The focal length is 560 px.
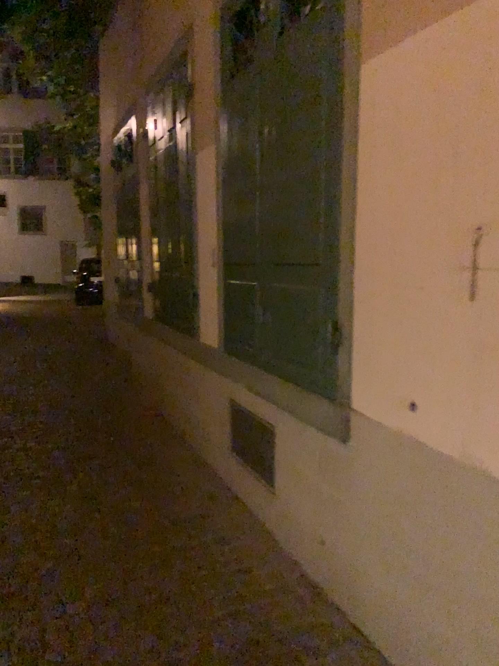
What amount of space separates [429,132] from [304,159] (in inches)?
34.3

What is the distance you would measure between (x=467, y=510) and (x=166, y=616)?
137 centimetres

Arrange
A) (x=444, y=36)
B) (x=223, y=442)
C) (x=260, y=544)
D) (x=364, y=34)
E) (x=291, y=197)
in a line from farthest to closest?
1. (x=223, y=442)
2. (x=260, y=544)
3. (x=291, y=197)
4. (x=364, y=34)
5. (x=444, y=36)

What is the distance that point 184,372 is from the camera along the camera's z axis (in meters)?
4.62

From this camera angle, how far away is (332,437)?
93.0 inches

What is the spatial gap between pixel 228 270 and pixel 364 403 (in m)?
1.57

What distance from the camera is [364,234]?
212cm

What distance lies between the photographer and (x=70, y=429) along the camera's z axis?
471 cm

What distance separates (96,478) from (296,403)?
1.80 metres

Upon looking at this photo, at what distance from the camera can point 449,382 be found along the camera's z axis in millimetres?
1701

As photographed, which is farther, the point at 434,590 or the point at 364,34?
the point at 364,34

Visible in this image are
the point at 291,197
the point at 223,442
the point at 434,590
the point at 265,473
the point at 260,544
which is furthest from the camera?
the point at 223,442

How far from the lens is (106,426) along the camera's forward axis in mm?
4781

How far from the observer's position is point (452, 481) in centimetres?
172

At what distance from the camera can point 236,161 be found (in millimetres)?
3293

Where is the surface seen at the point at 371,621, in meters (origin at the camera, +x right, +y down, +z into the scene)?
(0.48, 1.16, 2.18)

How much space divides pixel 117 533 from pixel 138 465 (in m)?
0.95

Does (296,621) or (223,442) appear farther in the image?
(223,442)

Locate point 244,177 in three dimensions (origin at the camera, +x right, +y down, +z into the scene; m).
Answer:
(-0.02, -0.85, 3.18)

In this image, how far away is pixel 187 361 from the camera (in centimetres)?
450

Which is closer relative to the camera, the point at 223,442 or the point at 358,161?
the point at 358,161

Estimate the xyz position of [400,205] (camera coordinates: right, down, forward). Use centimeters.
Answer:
(51, -41, 188)

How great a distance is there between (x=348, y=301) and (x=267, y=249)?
30.3 inches
